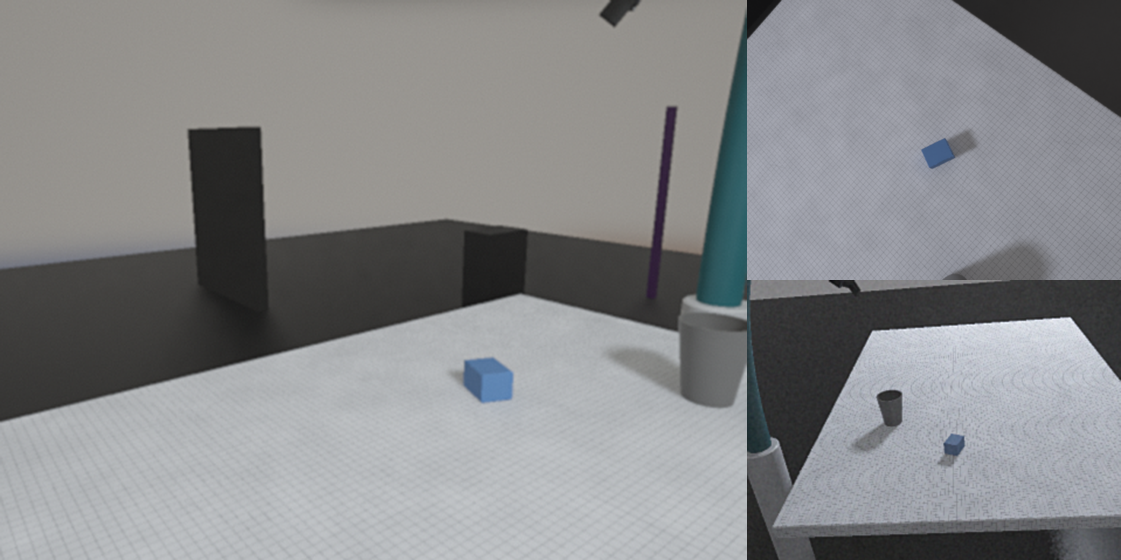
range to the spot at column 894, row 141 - 53.4 centimetres.
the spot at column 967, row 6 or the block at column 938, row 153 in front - The block at column 938, row 153.
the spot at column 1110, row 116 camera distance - 47.6 centimetres.
